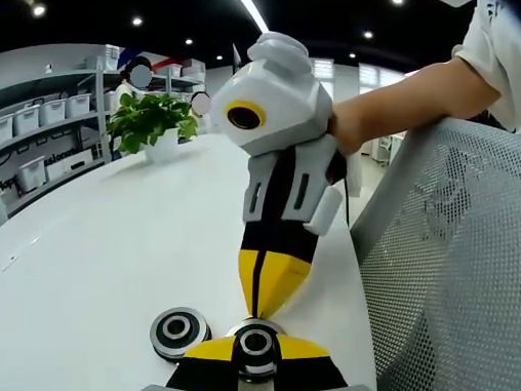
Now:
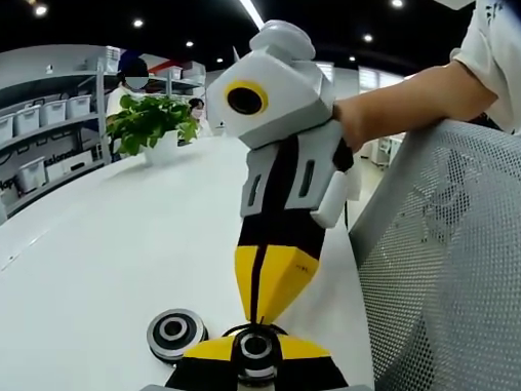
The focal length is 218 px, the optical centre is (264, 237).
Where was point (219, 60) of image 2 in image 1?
[219, 57]
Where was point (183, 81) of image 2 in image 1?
[182, 79]
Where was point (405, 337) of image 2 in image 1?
[407, 334]
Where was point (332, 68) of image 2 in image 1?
[332, 65]
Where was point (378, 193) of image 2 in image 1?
[379, 191]
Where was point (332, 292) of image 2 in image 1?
[334, 290]
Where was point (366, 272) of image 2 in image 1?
[368, 269]
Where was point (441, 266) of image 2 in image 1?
[442, 263]
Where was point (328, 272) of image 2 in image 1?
[330, 271]
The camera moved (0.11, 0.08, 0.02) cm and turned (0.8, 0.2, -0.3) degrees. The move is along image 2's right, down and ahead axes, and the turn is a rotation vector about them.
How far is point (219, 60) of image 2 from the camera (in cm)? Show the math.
Match in image 1: (219, 57)
Lens distortion: too large to triangulate
Depth ≈ 403.0 cm
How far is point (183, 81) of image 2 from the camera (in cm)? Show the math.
Match in image 1: (182, 79)
Lens distortion: too large to triangulate
Depth ≈ 294.9 cm
